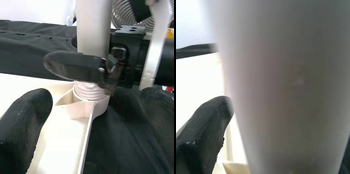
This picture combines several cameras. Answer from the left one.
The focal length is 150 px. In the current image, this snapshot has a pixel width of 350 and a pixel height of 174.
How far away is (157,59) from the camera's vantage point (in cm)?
11.3

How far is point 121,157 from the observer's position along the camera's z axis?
0.587 ft

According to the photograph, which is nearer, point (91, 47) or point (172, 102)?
point (172, 102)

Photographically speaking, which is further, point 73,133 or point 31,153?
point 73,133

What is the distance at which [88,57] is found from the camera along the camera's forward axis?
11.9 cm

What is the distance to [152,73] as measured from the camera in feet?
0.38

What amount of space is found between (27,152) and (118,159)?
0.468ft

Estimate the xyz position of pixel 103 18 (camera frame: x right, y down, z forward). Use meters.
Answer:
(0.015, -0.061, 0.132)

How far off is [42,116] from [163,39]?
100mm

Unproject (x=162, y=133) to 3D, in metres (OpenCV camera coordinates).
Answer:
(0.038, 0.023, 0.075)

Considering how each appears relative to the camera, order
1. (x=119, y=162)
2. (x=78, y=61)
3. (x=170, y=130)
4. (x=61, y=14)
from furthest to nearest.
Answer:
(x=61, y=14) → (x=119, y=162) → (x=78, y=61) → (x=170, y=130)

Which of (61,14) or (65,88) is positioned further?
(61,14)

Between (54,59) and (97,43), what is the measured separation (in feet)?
0.15

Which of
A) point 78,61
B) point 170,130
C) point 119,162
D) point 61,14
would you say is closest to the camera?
point 170,130

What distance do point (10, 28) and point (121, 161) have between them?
0.53 m

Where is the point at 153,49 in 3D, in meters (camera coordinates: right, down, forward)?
(0.050, -0.029, 0.113)

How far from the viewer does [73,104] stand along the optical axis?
20.0cm

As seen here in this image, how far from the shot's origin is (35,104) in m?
0.07

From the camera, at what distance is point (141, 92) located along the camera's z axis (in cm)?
9.8

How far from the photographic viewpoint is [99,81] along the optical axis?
0.12 metres

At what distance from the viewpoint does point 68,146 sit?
0.19 meters

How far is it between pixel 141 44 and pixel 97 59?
0.04m

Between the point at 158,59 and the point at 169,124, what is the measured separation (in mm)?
60
